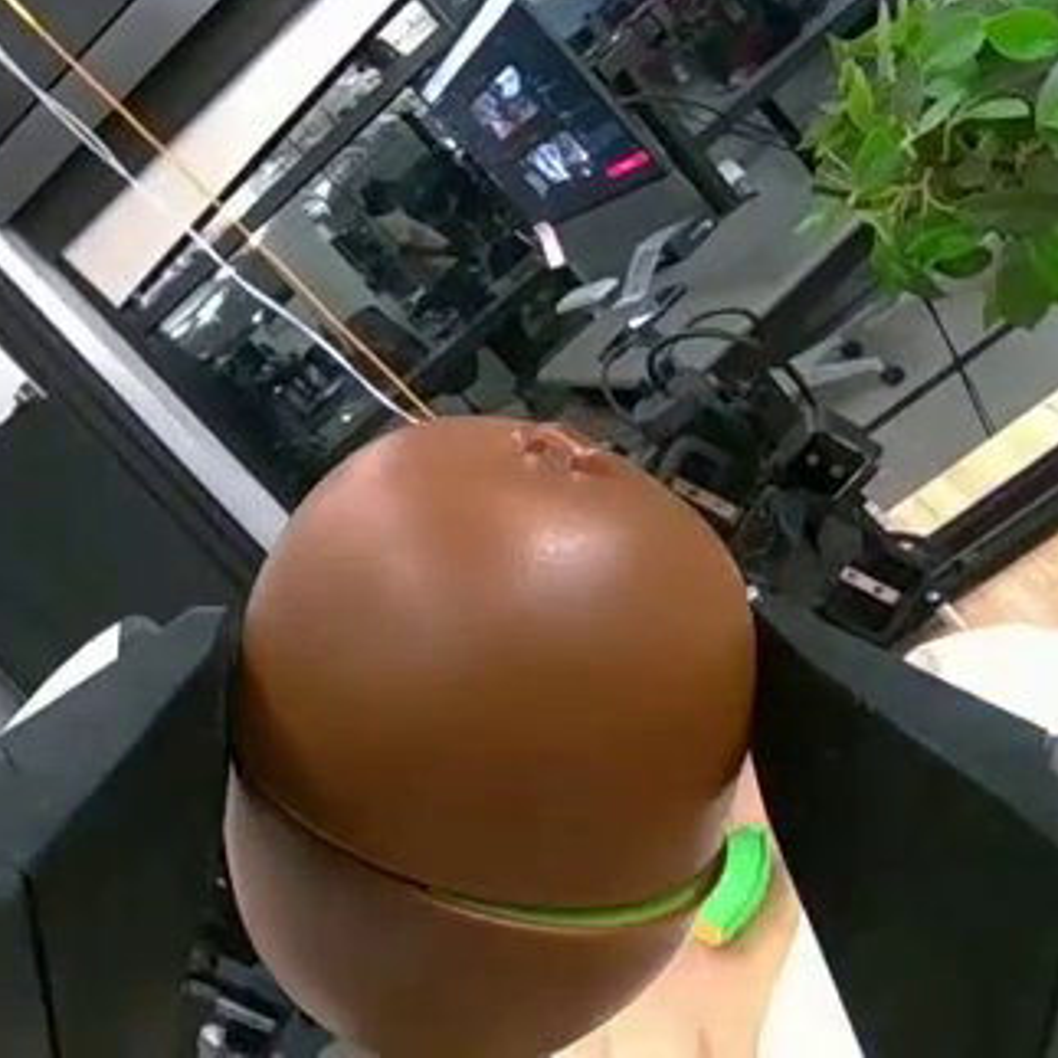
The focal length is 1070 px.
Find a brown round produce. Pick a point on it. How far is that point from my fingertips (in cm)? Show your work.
Where the fingertips would meet: at (503, 653), depth ≈ 10.9 cm
Brown round produce: at (492, 699), depth ≈ 9.0 cm
Forward = object depth − fingertip depth = 9.0 − 10.9 = -1.9 cm
Right of the fingertips ≈ -0.3 cm
Down from the fingertips ≈ 0.1 cm
Straight-line distance = √(forward² + right² + down²) = √((-1.9)² + (-0.3)² + 0.1²) = 1.9 cm
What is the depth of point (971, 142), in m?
0.502
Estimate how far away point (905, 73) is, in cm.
52.0
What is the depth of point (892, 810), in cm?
7.7
